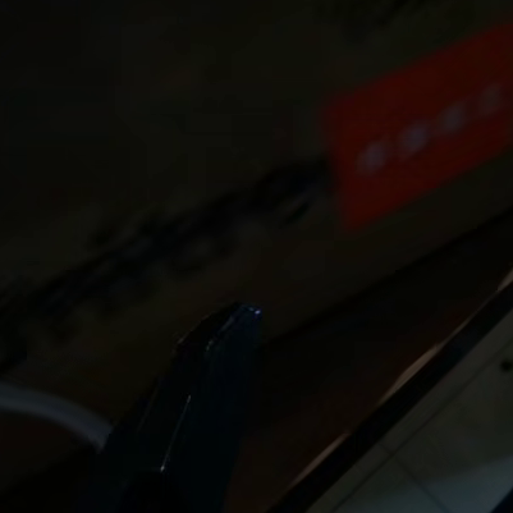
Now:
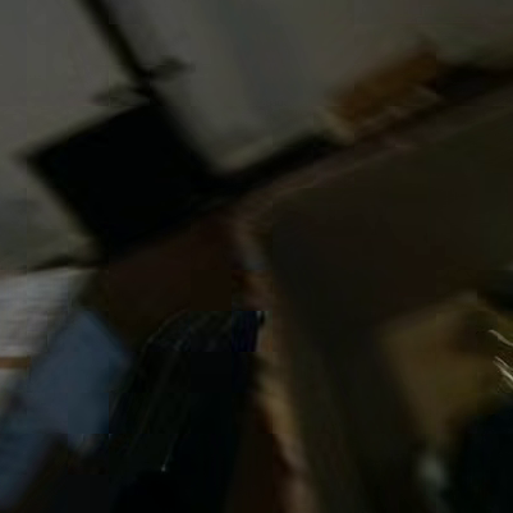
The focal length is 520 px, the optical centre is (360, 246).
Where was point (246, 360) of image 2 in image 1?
on the gripper
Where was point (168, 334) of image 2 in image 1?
on the gripper
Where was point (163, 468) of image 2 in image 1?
on the gripper
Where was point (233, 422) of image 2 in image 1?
on the gripper
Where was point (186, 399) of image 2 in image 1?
on the gripper
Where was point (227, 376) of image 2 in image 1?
on the gripper
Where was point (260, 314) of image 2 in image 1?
on the gripper
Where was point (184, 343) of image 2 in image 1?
on the gripper
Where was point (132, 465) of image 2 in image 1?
on the gripper
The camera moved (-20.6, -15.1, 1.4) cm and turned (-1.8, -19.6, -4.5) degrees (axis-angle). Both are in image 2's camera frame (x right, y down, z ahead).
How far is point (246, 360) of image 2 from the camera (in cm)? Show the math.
In image 1: it moves with the camera, so can't triangulate
Depth by eye ≈ 9.2 cm
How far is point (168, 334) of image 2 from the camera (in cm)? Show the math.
In image 1: it moves with the camera, so can't triangulate
Depth by eye ≈ 8.5 cm
